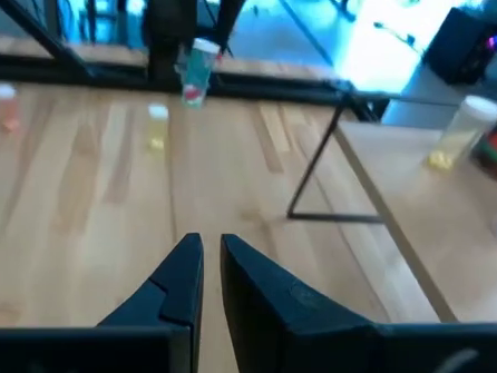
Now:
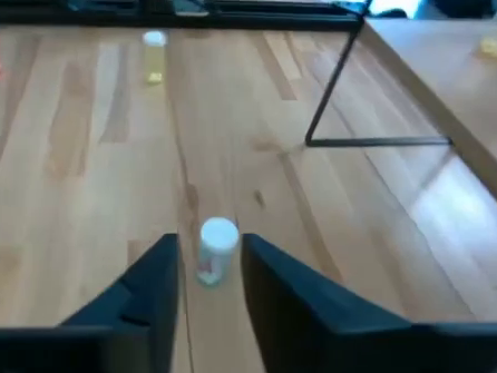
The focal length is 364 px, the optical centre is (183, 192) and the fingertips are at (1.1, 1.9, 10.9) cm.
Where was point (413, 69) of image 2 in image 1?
[369, 173]
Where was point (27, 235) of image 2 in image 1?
[30, 287]
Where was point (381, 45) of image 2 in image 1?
[346, 145]
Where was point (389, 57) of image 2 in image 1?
[353, 160]
